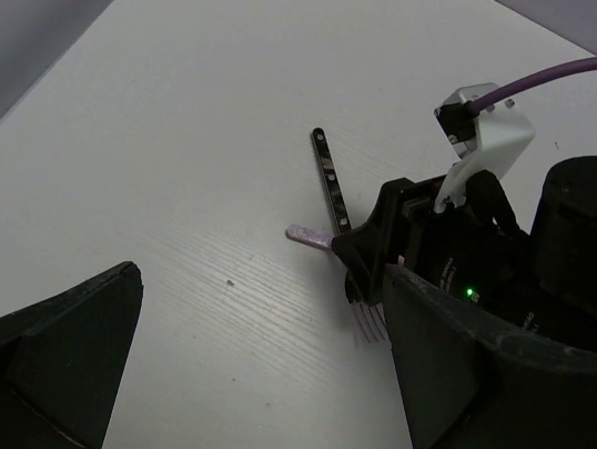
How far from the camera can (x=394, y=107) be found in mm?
480

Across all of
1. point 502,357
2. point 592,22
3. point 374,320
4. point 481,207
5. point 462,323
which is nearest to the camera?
point 502,357

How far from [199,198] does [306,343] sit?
16.1cm

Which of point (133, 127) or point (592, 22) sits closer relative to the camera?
point (133, 127)

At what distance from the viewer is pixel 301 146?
0.44 meters

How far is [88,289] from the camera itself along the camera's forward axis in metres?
0.11

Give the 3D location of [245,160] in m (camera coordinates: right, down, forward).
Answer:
(-0.051, -0.061, 0.418)

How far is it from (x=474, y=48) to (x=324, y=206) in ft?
0.98

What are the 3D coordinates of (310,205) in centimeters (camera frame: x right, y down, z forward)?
(1.1, -1.8, 41.8)

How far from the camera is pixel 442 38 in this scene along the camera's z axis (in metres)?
0.53

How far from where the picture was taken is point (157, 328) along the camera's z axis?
35.0cm

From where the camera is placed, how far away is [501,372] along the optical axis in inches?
2.83

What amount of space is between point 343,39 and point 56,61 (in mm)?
305

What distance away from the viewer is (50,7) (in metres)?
0.42

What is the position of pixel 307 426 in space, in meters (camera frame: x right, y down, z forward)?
(0.007, 0.163, 0.352)

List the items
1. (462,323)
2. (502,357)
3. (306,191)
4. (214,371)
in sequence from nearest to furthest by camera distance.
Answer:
(502,357) → (462,323) → (214,371) → (306,191)

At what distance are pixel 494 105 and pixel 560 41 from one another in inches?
17.18

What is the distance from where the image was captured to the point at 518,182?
1.590 ft

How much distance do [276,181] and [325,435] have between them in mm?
225

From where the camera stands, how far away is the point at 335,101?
1.526 feet

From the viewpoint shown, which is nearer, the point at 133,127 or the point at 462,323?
the point at 462,323

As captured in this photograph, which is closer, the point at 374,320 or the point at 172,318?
the point at 172,318

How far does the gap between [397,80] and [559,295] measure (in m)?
0.34
